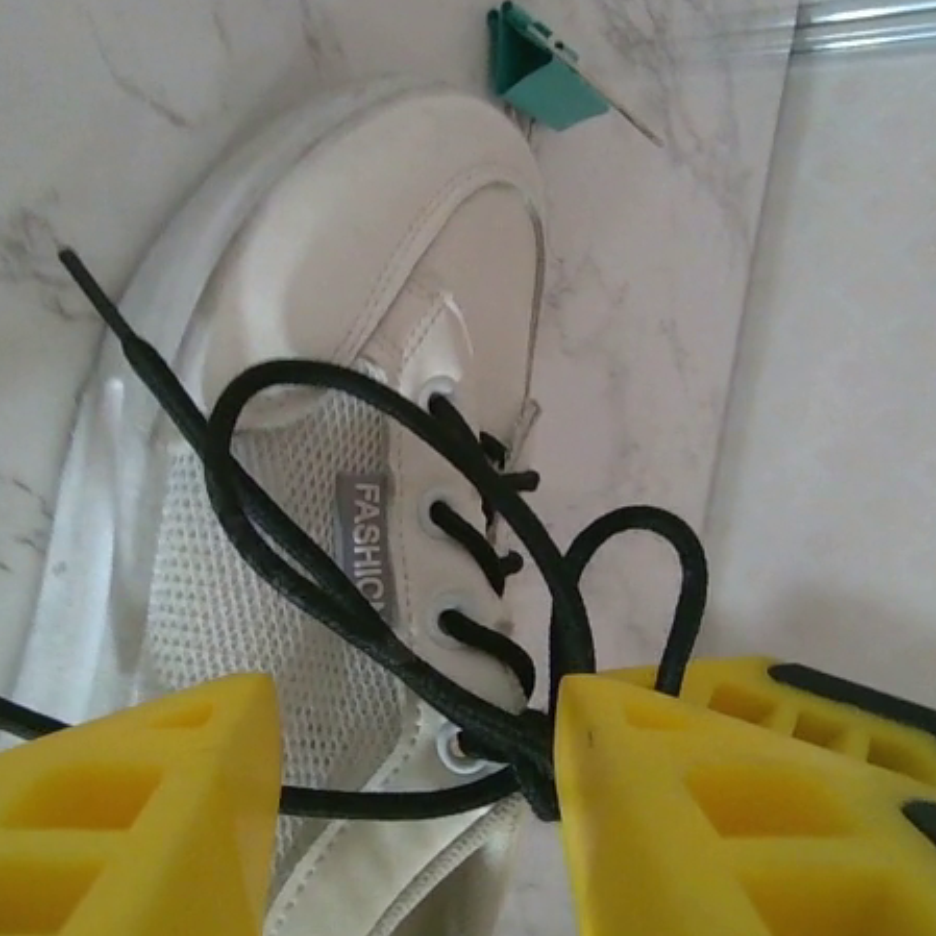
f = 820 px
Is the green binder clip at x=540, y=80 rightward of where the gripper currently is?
Yes.
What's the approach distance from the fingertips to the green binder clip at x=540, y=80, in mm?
203 mm.
